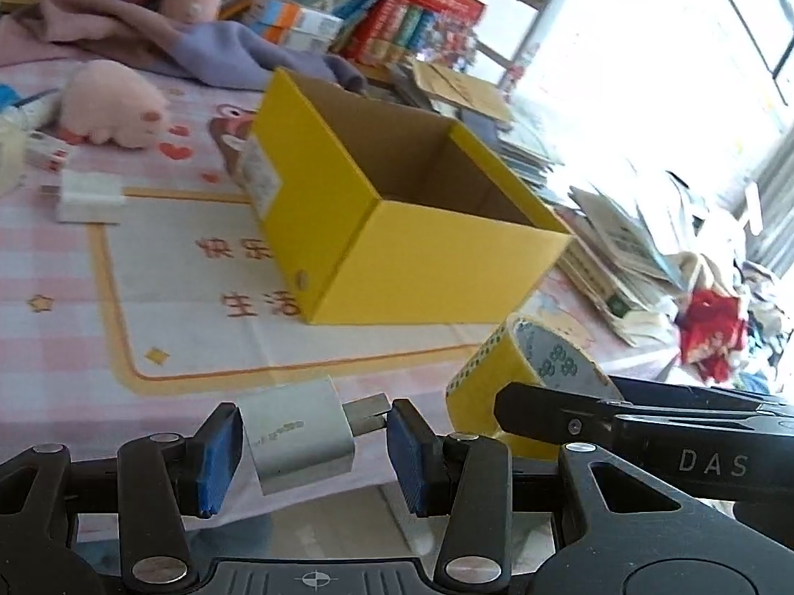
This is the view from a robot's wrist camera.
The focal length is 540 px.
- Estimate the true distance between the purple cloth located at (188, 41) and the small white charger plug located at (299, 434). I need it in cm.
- Approximately 62.0 centimetres.
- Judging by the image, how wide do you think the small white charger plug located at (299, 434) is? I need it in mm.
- Approximately 25 millimetres.
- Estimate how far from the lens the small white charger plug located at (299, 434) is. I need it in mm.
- Approximately 128 millimetres.
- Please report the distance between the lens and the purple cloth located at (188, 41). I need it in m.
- Approximately 0.617 metres.
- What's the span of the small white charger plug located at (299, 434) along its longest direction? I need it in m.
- Approximately 0.036 metres.
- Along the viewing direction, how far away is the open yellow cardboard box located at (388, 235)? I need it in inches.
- Approximately 14.2 inches.
